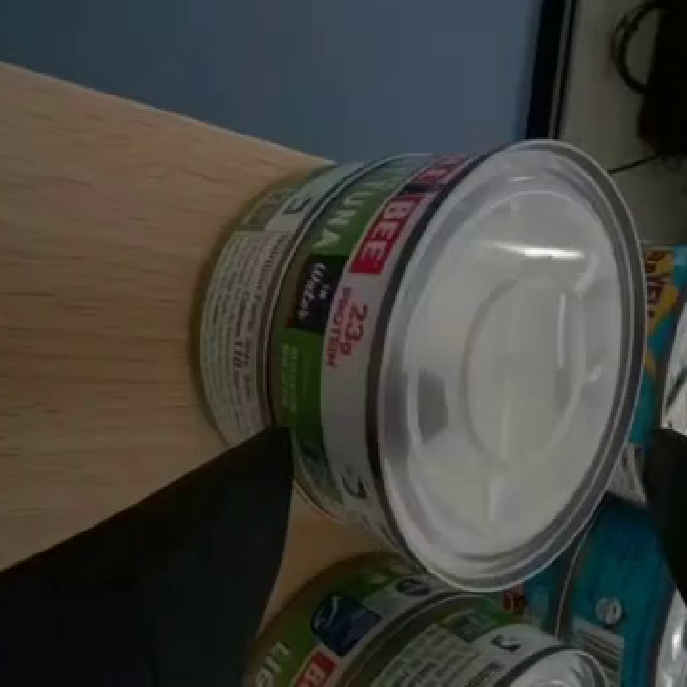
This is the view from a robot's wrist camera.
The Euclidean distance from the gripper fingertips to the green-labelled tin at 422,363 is 1.8 cm.
